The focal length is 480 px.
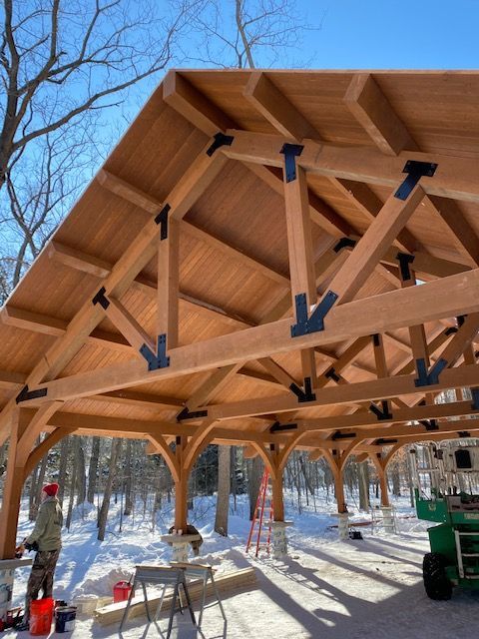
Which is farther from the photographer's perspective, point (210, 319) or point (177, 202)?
point (210, 319)

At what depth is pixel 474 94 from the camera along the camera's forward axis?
311 cm

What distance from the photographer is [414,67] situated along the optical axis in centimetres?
324

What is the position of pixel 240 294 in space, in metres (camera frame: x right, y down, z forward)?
(0.03, -0.44, 8.34)

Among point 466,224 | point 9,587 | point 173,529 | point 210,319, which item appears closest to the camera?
point 466,224

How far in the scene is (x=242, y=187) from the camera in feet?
21.7

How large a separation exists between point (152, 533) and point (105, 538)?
6.27 ft

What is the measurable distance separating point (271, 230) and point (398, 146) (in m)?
3.68

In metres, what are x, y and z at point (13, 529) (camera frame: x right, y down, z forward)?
(-3.21, 2.98, 6.80)

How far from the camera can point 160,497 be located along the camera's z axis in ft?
81.5

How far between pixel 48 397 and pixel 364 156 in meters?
5.18

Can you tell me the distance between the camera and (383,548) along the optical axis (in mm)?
13508

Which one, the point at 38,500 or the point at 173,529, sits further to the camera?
the point at 38,500

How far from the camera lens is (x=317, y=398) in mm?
8297

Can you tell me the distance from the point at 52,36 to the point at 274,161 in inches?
260

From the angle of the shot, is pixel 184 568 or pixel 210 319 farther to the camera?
pixel 210 319

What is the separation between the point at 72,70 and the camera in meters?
9.55

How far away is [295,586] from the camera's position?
8750 millimetres

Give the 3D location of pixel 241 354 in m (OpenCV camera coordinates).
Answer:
(0.02, 0.32, 4.35)

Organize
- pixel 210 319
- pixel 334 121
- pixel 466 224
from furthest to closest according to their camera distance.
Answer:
pixel 210 319, pixel 466 224, pixel 334 121

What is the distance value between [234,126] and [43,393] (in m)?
4.49

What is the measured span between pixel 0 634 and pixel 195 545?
21.3 feet

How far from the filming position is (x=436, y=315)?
3324mm
